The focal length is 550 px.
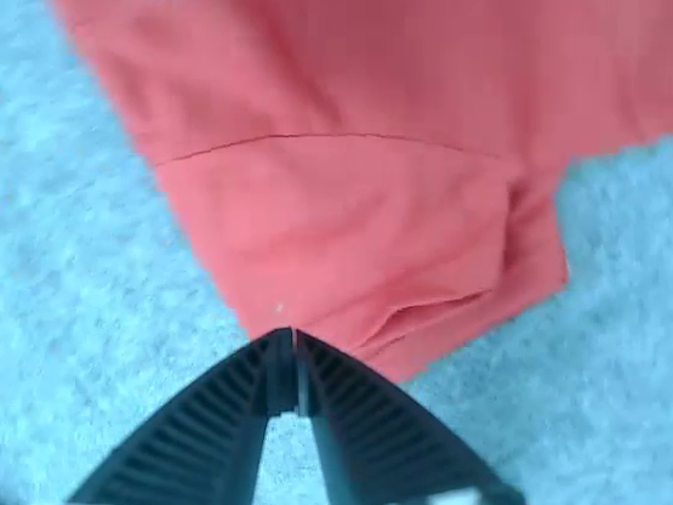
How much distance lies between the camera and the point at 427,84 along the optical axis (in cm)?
20.3

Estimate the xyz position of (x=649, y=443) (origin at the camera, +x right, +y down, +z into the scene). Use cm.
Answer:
(13.9, 8.5, 24.8)

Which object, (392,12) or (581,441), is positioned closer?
(392,12)

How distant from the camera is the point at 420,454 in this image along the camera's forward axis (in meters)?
0.091

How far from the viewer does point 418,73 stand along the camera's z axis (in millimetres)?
201

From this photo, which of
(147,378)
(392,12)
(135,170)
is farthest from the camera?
(147,378)

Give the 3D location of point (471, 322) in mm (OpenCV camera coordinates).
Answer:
(54, 28, 220)

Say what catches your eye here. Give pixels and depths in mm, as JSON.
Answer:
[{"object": "red shirt", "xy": [364, 202], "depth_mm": 208}]

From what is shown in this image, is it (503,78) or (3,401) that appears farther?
(3,401)

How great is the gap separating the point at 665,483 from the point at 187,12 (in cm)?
28.2

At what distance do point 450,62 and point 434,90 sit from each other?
11 millimetres

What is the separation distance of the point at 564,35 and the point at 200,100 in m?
0.132

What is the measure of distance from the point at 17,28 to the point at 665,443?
1.038ft

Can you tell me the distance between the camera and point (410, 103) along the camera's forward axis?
0.204 metres

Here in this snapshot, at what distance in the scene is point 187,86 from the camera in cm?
18.9

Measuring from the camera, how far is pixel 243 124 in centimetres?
19.4

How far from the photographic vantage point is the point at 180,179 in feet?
0.654

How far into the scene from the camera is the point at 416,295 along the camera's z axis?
0.673 feet
